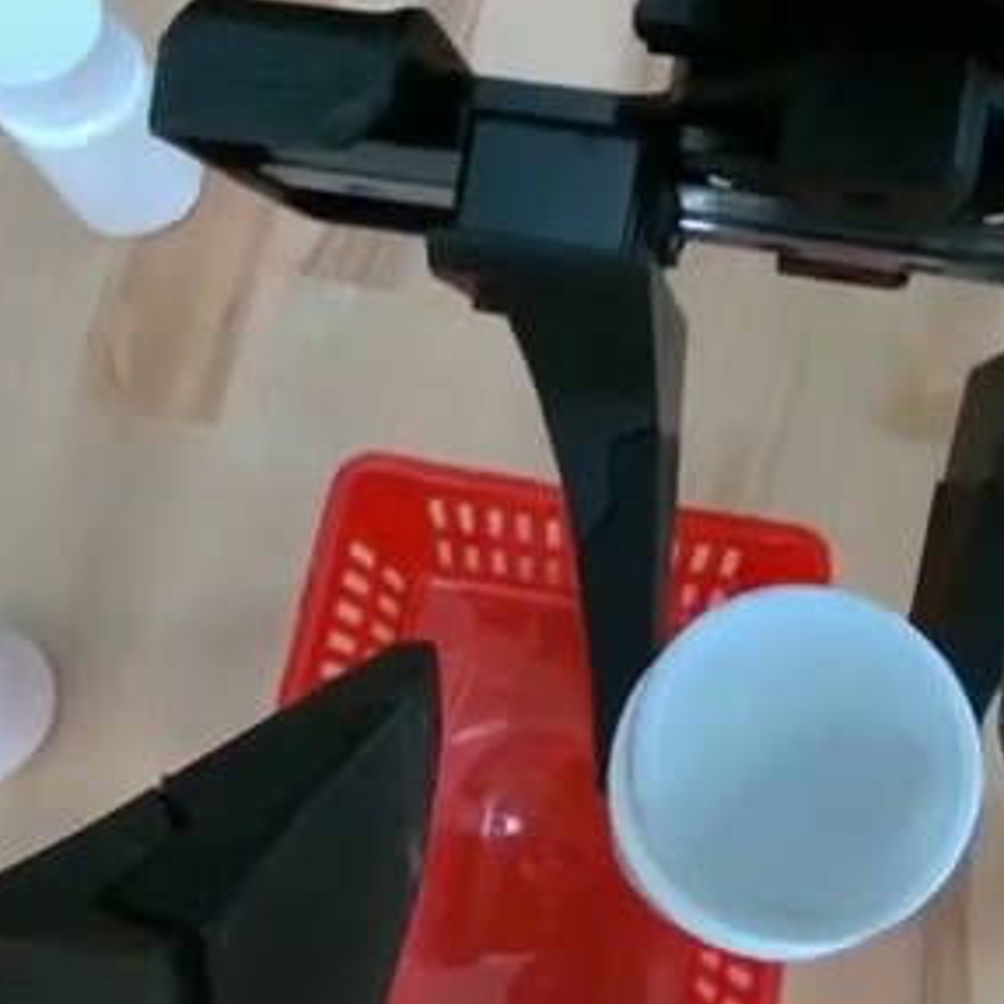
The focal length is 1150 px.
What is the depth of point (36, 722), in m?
0.285
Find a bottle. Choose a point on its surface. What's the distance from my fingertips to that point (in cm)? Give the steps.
Where the fingertips would meet: pixel (751, 705), depth ~ 10.9 cm
Bottle: pixel (54, 57), depth ~ 26.6 cm
Forward = object depth - fingertip depth = 26.6 - 10.9 = 15.7 cm
Right of the fingertips ~ -14.8 cm
Down from the fingertips ~ -12.5 cm
Straight-line distance = sqrt(forward**2 + right**2 + down**2) = sqrt(15.7**2 + (-14.8)**2 + (-12.5)**2) = 24.9 cm
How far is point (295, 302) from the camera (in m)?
0.327
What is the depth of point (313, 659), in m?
0.247
